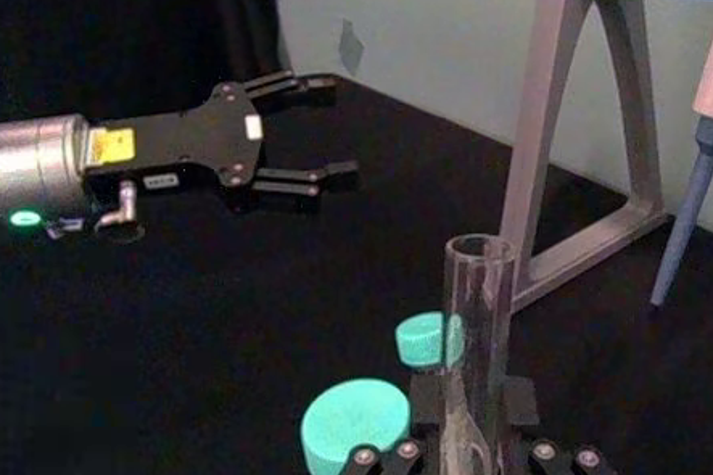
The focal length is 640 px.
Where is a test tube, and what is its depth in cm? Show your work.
Pixel: (483, 332)
Opposite edges: (443, 378), (503, 380)
Size in pixels = √((503 - 443)² + (380 - 378)²) = 60 px
Real size ≈ 1.4 cm
Distance = focal length × real size / size in pixels = 640 × 1.4 / 60 = 14.9 cm
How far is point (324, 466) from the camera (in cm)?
18.3
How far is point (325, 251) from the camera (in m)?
0.495
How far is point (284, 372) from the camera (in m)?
0.381
